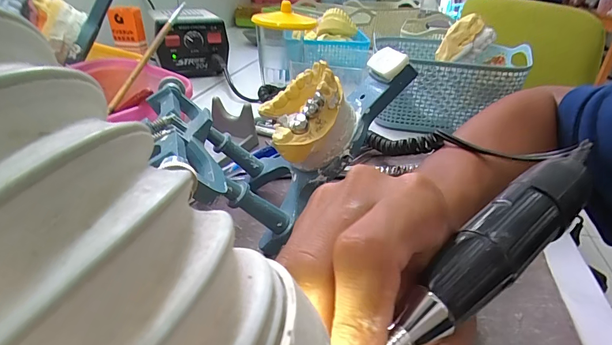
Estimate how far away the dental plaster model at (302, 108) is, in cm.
24.4
